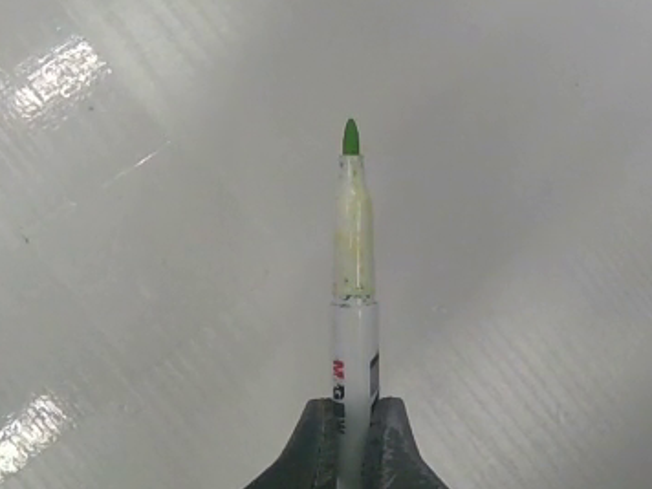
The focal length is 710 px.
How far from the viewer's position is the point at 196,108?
0.706 ft

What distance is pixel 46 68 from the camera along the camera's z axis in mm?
210

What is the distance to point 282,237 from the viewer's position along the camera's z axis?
0.704ft

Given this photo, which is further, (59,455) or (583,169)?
(583,169)

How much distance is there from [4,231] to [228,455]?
0.09 metres

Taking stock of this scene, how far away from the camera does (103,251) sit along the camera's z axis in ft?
0.68

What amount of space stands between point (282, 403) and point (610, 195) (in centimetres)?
12.8

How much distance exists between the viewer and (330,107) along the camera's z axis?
0.22m

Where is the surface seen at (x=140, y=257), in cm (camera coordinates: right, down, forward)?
(-5.2, 0.4, 20.8)

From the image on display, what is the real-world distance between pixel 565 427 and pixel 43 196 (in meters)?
0.17

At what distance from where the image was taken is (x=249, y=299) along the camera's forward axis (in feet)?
0.69

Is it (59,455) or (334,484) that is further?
(59,455)

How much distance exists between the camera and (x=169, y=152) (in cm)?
21.3

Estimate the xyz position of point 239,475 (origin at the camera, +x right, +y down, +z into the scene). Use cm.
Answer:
(-2.5, 6.7, 20.5)

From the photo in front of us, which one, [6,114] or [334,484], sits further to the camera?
[6,114]

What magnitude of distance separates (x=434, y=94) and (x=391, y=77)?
0.01m

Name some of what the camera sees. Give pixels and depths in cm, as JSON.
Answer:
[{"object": "thin white pen", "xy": [352, 251], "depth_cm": 13.8}]

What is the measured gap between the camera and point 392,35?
227 mm
